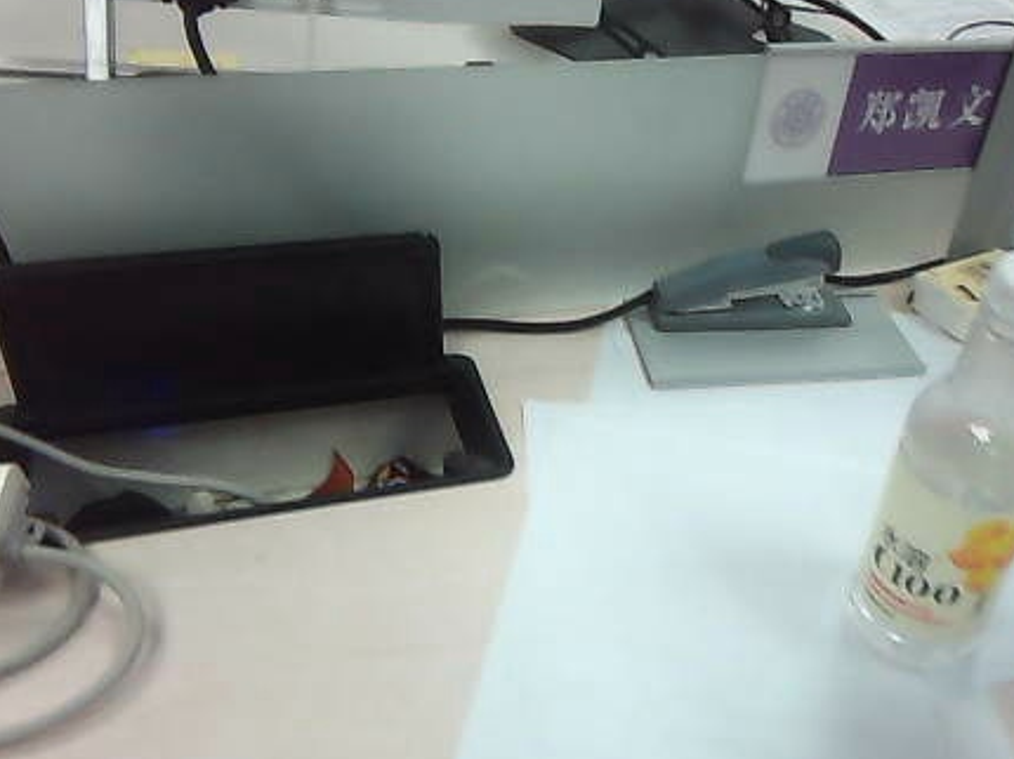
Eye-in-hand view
The physical width of the grey stapler comes out to 5 centimeters.
Looking at the bottle and the grey stapler, the camera sits closer to the bottle.
Based on the photo, the length of the grey stapler is estimated at 11 centimeters.
As the crow flies, the grey stapler @ (769,288) to the bottle @ (979,449) is 29 centimeters.
